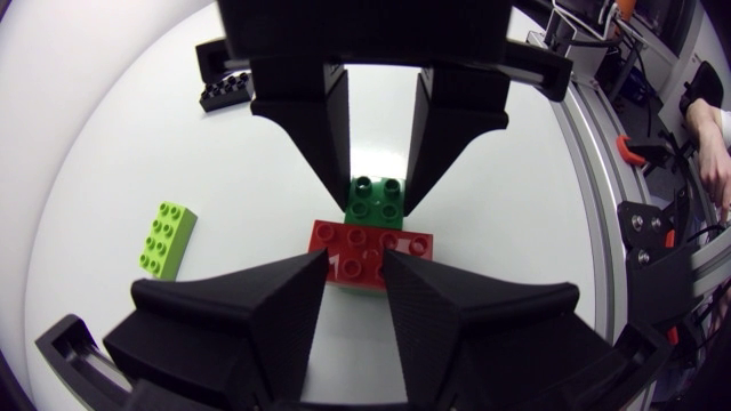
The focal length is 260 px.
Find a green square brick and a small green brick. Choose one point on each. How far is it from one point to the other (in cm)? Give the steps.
Green square brick: pixel (374, 209), depth ≈ 13.7 cm
Small green brick: pixel (166, 241), depth ≈ 16.2 cm
Gap across the image ≈ 16.1 cm
Depth gap = 16.2 - 13.7 = 2.5 cm
Total distance = √(gap across the image² + depth gap²) = √(16.1² + 2.5²) = 16.3 cm
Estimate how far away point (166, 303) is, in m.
0.03
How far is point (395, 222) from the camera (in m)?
0.13
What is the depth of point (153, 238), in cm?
16.4
